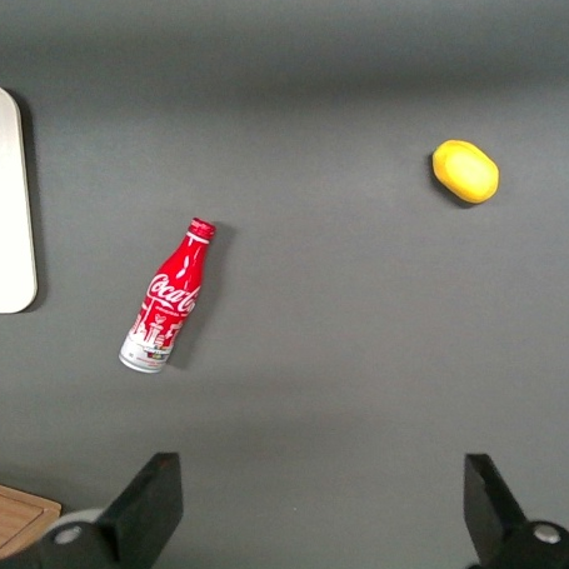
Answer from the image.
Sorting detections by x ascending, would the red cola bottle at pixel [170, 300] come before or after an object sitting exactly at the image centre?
Before

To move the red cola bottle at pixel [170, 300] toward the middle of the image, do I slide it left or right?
Right

